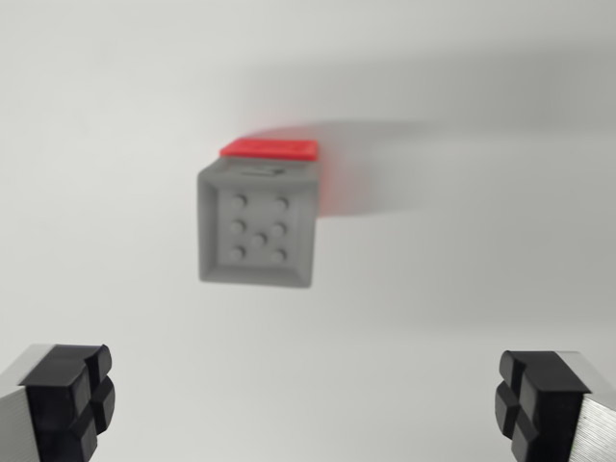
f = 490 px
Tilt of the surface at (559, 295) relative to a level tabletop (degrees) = 0 deg
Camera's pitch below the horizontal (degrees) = 74 deg
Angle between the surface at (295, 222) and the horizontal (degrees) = 6 deg
